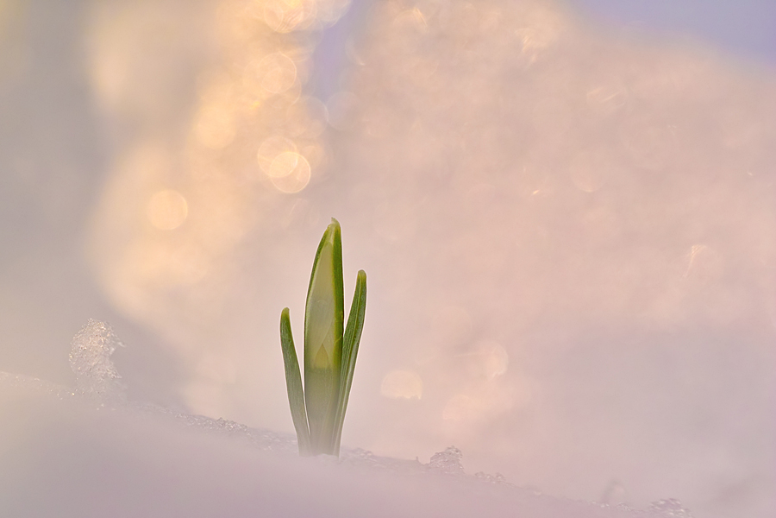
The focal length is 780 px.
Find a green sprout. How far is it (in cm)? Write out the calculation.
Position in the image: (323, 350)
Endpoints: (313, 454), (335, 219)
Apparent size = sqrt((335 - 313)^2 + (454 - 219)^2) = 236 px
Physical size ≈ 4.5 cm
Distance = focal length * physical size / apparent size = 780 * 4.5 / 236 = 14.9 cm
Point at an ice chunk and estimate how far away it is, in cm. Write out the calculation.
Position in the image: (96, 360)
Endpoints: (90, 319), (101, 398)
Apparent size = sqrt((101 - 90)^2 + (398 - 319)^2) = 80 px
Physical size ≈ 1.8 cm
Distance = focal length * physical size / apparent size = 780 * 1.8 / 80 = 17.6 cm
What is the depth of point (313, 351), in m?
0.148
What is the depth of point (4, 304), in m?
0.221
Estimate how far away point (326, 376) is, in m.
0.149
